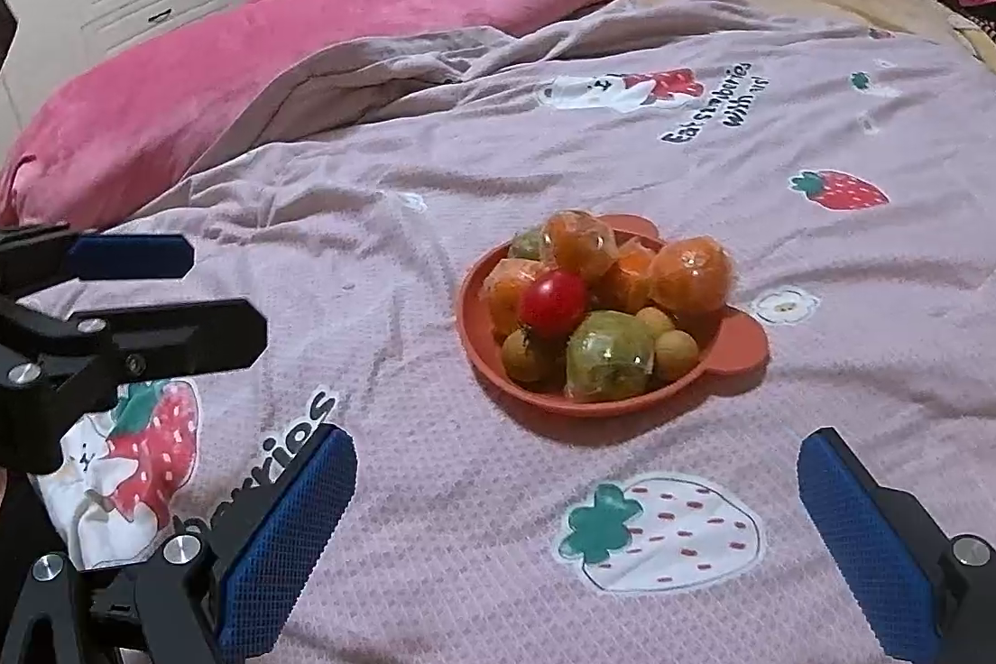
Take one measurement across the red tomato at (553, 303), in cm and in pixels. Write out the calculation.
Real size ≈ 3.4 cm
Edge pixels: (530, 329), (579, 276)
Apparent size = √((579 − 530)² + (329 − 276)²) = 72 px
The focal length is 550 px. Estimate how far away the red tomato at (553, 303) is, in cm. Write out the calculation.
Depth = focal length × real size ÷ apparent size = 550 × 3.4 ÷ 72 = 26.0 cm
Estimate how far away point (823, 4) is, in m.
0.983
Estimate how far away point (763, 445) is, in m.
0.220
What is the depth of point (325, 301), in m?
0.318
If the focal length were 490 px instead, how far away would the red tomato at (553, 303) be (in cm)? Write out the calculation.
Depth = focal length × real size ÷ apparent size = 490 × 3.4 ÷ 72 = 23.1 cm
